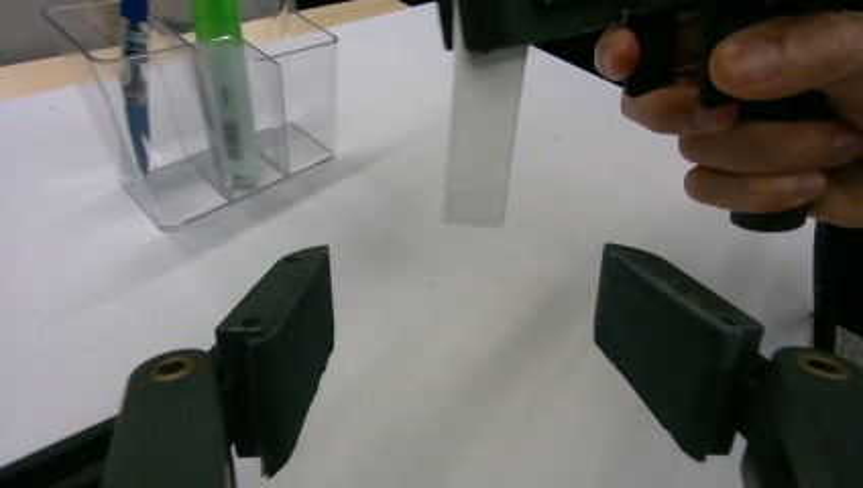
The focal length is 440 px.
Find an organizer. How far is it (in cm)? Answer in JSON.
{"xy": [184, 177], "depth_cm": 24.0}
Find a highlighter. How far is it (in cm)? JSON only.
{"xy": [228, 49], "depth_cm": 21.5}
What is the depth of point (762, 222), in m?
0.163
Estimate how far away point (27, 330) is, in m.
0.202
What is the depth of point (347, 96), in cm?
38.6
